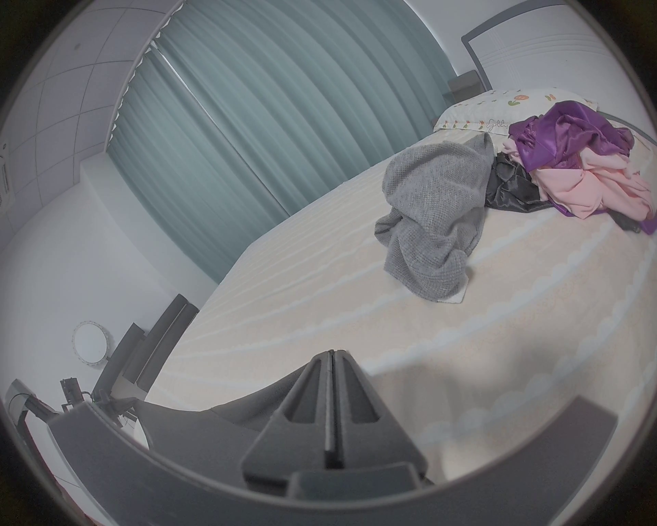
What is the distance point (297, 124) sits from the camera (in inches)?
43.43

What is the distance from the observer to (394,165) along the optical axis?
0.220 metres

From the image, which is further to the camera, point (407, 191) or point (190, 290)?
point (190, 290)

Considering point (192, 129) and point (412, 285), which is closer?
point (412, 285)

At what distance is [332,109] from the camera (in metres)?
1.016

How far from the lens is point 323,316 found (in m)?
0.267

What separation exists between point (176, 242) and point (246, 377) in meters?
2.623

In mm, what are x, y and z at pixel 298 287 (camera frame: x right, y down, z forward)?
(-65, 53, 383)

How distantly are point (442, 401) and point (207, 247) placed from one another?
252.3cm

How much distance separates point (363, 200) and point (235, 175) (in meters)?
1.406

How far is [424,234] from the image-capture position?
0.561 ft

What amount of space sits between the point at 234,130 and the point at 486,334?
5.971ft

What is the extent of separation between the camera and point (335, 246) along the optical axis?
0.422 metres

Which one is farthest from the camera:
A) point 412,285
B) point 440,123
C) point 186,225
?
point 186,225

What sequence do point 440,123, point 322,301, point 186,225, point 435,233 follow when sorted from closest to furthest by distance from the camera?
1. point 435,233
2. point 322,301
3. point 440,123
4. point 186,225

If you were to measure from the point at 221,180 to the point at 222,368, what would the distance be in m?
1.718

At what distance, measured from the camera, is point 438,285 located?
15.5 centimetres

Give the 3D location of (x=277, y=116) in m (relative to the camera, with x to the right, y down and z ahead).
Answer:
(-0.388, -1.114, 1.078)

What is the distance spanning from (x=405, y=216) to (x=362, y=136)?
124.3 cm

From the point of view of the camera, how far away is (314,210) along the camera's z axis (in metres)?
0.903

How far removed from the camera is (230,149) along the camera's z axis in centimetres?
126.2

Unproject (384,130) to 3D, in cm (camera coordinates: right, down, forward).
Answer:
(40.1, -94.2, 105.3)
